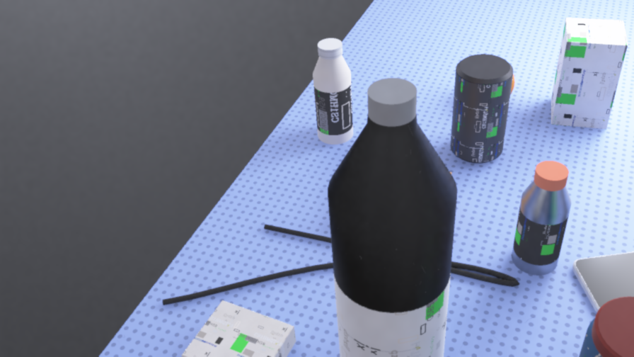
[INFO] the can at (480, 108) depth value: 77.9 cm
[INFO] the bottle at (542, 219) depth estimate: 64.1 cm
[INFO] the spot at (453, 24) farther than the box at (588, 72) by: 29.6 cm
[INFO] estimated depth of the spot at (142, 261): 164.1 cm
[INFO] nearer the camera, the spot at (345, 205) or the spot at (356, 352): the spot at (345, 205)
[INFO] distance from camera to the spot at (234, 140): 200.7 cm
[INFO] lens-to-spot at (497, 178) distance: 81.0 cm
